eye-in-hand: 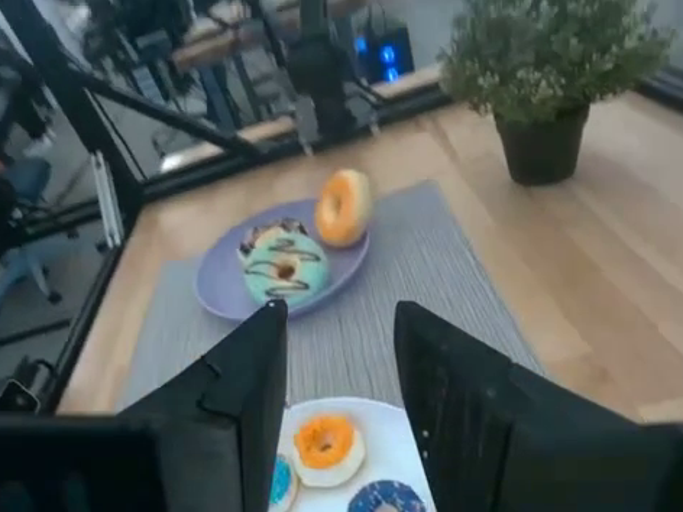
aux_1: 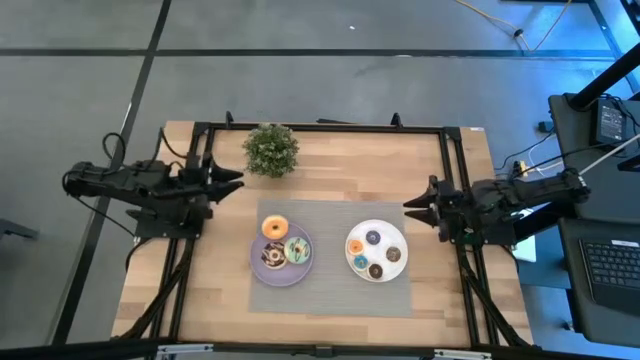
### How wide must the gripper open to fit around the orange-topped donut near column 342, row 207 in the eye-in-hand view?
60 mm

